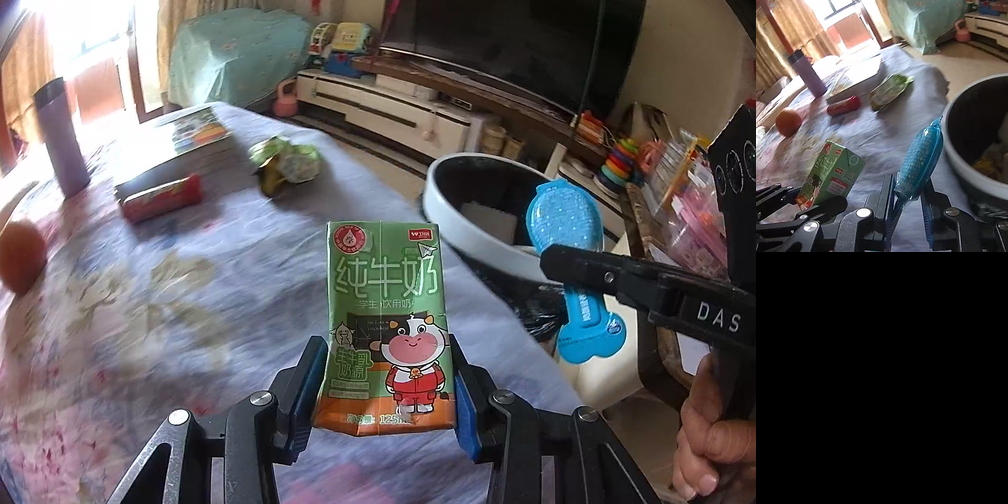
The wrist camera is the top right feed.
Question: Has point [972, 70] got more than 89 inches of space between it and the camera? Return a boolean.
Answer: False

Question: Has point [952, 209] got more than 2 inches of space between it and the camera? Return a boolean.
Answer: True

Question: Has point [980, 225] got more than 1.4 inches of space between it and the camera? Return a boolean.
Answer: True

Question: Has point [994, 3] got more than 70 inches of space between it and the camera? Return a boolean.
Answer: False

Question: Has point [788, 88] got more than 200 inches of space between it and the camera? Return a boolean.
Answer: False

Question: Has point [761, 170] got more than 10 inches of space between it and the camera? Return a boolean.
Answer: True

